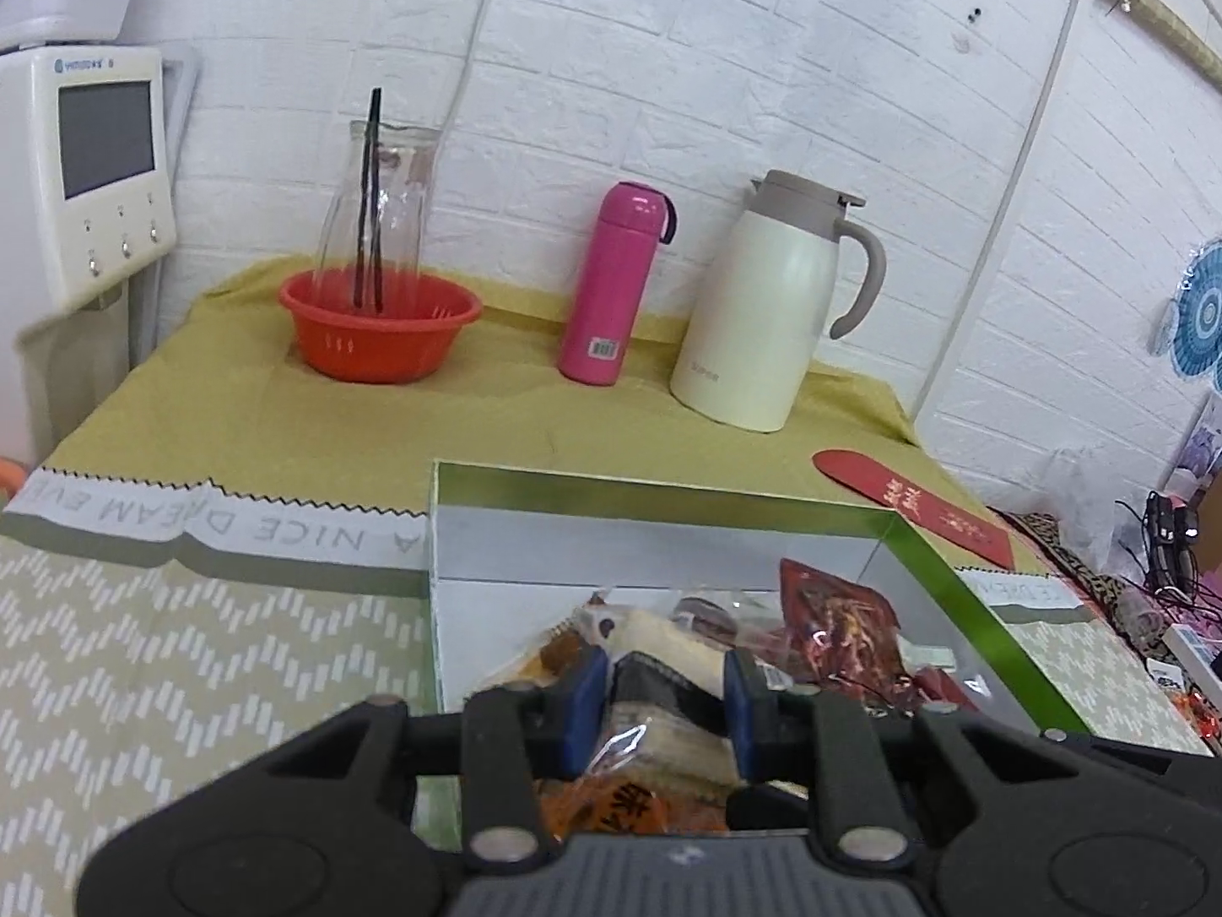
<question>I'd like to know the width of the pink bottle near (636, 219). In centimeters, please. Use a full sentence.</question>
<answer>The width of the pink bottle near (636, 219) is 6.0 cm.</answer>
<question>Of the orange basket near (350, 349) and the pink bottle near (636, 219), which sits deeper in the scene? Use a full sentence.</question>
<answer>Of the orange basket near (350, 349) and the pink bottle near (636, 219), the one with the larger depth is the pink bottle.</answer>
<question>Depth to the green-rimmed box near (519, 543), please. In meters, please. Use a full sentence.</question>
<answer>Relative to the camera, the green-rimmed box near (519, 543) sits at a depth of 0.298 m.</answer>
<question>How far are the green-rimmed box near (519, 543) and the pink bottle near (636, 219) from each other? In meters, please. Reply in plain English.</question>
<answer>Straight-line distance, the green-rimmed box near (519, 543) to the pink bottle near (636, 219): 0.363 m.</answer>
